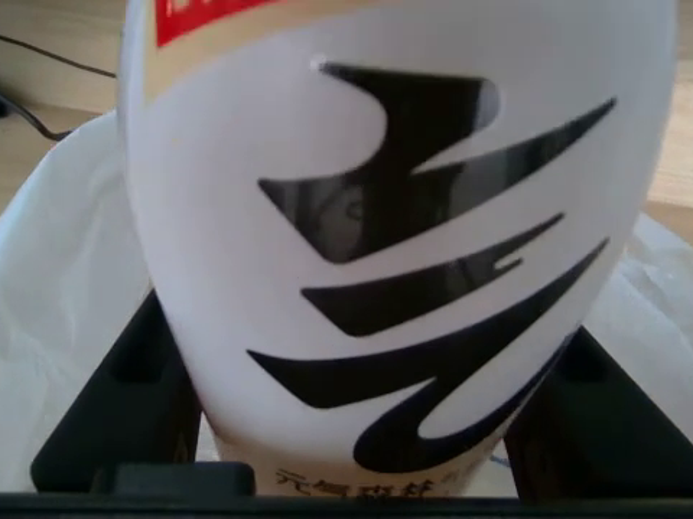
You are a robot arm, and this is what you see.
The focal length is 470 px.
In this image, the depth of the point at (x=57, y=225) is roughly 136 millimetres.
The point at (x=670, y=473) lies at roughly 70 millimetres from the camera.
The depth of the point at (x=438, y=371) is 64 millimetres.
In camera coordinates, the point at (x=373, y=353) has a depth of 61 millimetres.
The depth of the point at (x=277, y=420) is 70 millimetres.
